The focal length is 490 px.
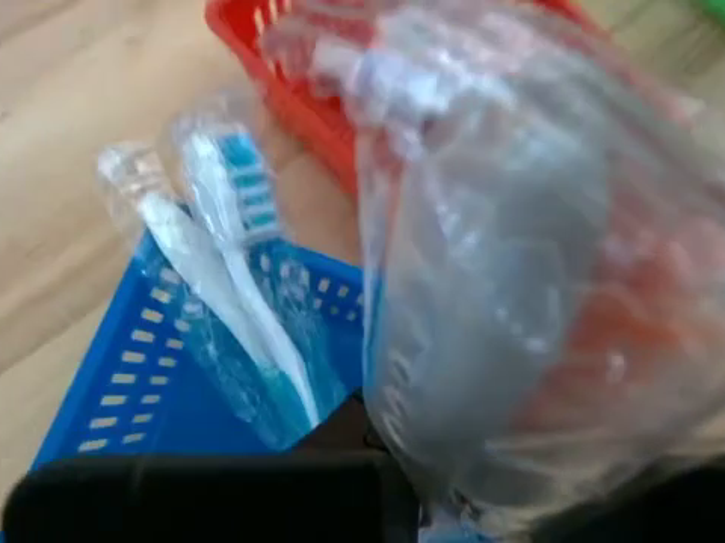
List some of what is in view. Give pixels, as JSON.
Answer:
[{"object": "clear wrapper", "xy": [570, 272]}]

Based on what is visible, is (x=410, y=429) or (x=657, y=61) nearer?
(x=410, y=429)

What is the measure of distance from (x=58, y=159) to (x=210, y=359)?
11.7cm

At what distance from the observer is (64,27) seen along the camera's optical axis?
0.21m

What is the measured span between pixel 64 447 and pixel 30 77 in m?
0.15

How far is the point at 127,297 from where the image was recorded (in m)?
0.14

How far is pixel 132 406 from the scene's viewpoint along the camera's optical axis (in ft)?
0.53

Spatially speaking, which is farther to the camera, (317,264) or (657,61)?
(657,61)

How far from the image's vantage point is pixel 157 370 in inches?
6.56

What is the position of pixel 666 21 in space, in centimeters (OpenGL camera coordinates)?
(16.8, 13.8, -25.8)

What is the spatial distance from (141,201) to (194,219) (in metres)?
0.01

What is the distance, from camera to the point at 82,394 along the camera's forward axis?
0.14m

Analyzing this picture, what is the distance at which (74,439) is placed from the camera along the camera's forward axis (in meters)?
0.14

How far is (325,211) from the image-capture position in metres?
0.21

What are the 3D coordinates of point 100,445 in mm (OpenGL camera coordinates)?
(-81, -54, -154)

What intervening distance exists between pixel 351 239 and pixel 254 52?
0.267ft

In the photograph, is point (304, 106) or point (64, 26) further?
point (64, 26)

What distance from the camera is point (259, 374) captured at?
14.1cm
